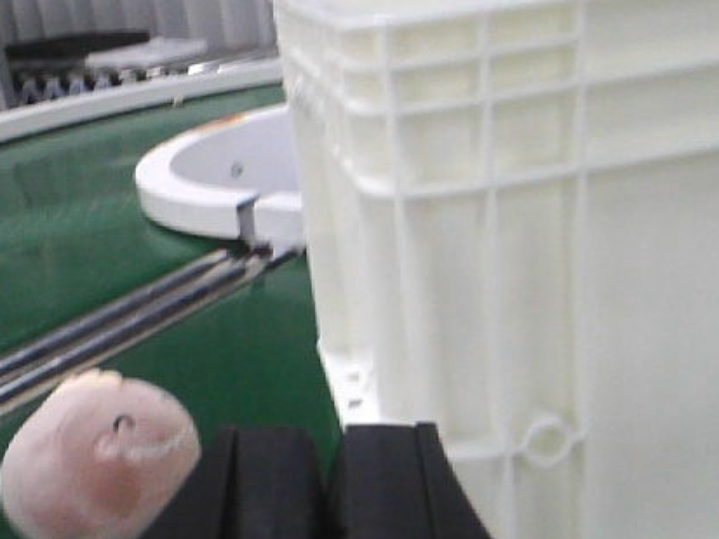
The pink ball at (98,466) has a depth from the camera of 14.0 inches.
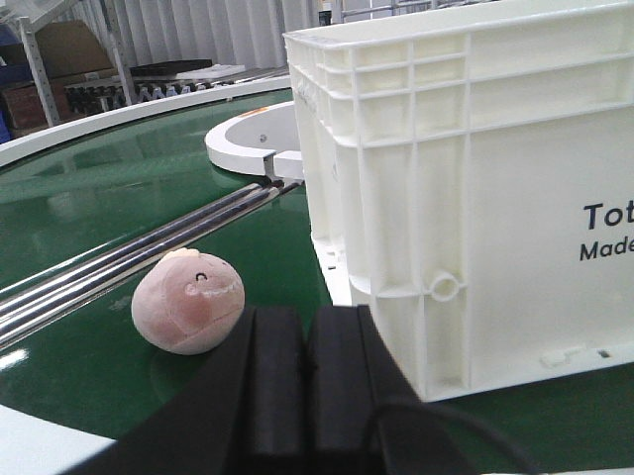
The pink plush at (188,302) has a depth from the camera of 14.0 inches.
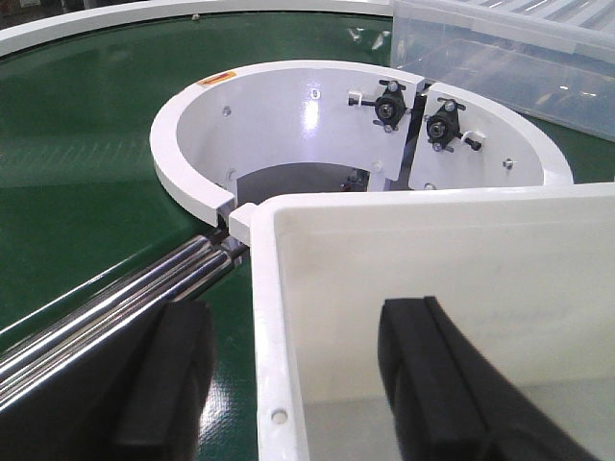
The surface at (17,108) has a depth from the camera of 35.2 inches.
